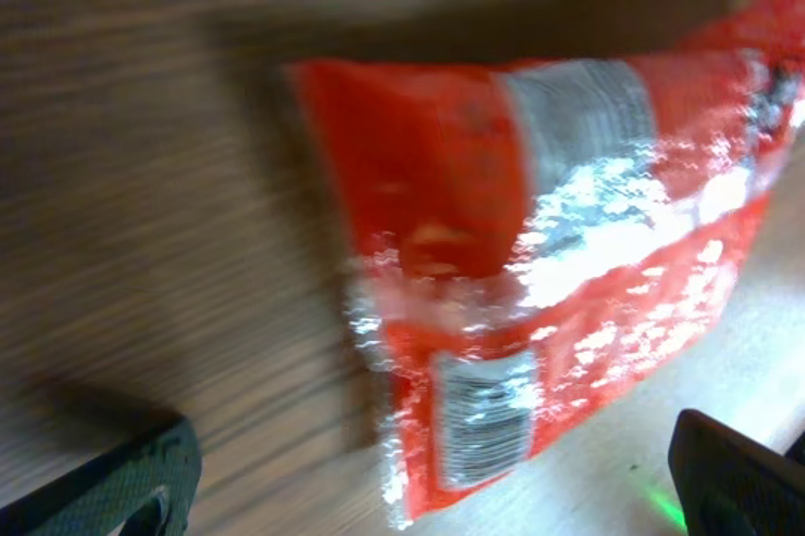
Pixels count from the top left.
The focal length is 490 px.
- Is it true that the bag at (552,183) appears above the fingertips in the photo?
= yes
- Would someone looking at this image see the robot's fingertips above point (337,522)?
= yes
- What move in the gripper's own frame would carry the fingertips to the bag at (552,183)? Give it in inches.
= 0.9 right, 1.9 up, 0.6 forward
